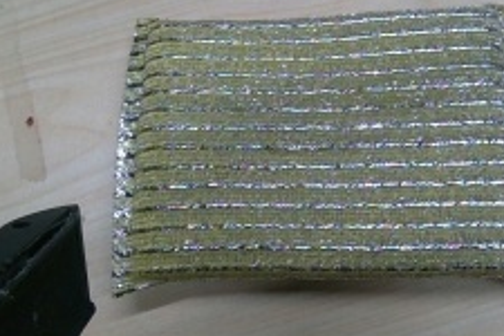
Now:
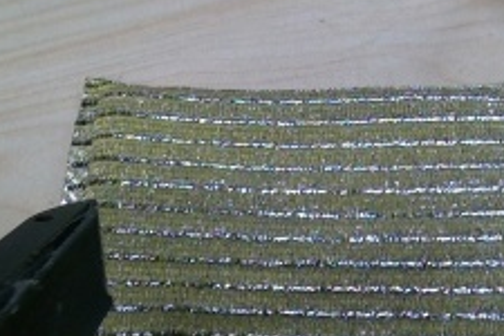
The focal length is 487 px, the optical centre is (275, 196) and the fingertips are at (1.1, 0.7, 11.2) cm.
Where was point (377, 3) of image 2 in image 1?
out of view
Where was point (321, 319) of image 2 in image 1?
[336, 189]
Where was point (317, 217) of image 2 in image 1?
[331, 111]
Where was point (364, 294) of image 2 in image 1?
[371, 169]
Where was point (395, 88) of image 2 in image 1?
[392, 11]
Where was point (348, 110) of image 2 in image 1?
[353, 29]
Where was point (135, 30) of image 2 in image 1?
out of view
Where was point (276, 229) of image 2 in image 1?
[298, 122]
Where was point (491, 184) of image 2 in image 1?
[473, 81]
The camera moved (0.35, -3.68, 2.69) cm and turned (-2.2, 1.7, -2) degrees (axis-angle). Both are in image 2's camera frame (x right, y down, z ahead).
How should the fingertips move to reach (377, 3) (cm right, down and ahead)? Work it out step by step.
Match in image 1: out of view, so can't triangulate
Depth by eye: about 15.5 cm
Right of the camera = (x - centre x) * depth / focal length = (377 - 275) * 15.5 / 487 = 3.2 cm
Down from the camera = (y - centre y) * depth / focal length = (3 - 196) * 15.5 / 487 = -6.1 cm
From the fingertips = (right, down, depth) - fingertips = (3.2, -6.1, 15.5) - (1.1, 0.7, 11.2) = (2.1, -6.8, 4.3) cm
Between the fingers? no
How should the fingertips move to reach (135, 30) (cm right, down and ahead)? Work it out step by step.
Match in image 1: out of view, so can't triangulate
Depth by eye: about 15.5 cm
Right of the camera = (x - centre x) * depth / focal length = (135 - 275) * 15.5 / 487 = -4.5 cm
Down from the camera = (y - centre y) * depth / focal length = (30 - 196) * 15.5 / 487 = -5.3 cm
From the fingertips = (right, down, depth) - fingertips = (-4.5, -5.3, 15.5) - (1.1, 0.7, 11.2) = (-5.6, -6.0, 4.3) cm
Between the fingers? no
